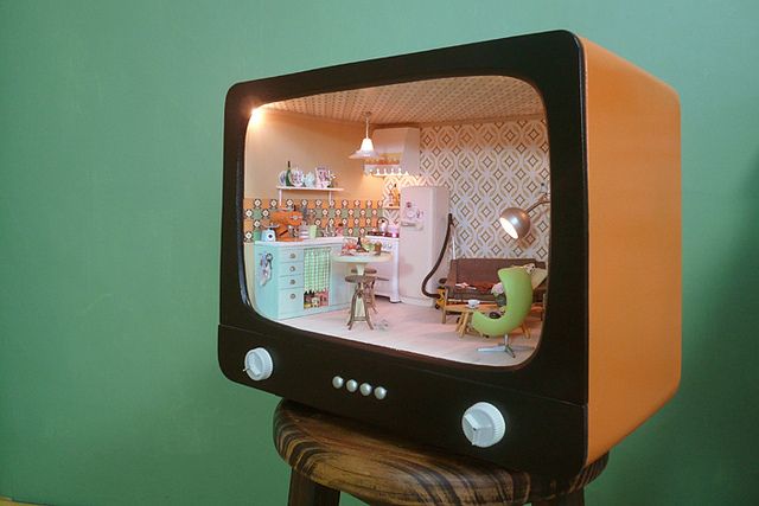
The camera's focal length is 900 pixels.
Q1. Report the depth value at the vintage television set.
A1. 74.2 cm

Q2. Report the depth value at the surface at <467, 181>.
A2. 105.5 cm

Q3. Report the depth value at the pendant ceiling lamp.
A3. 102.7 cm

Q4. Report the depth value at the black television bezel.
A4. 83.1 cm

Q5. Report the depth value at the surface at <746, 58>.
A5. 107.3 cm

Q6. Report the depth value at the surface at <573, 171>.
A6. 74.2 cm

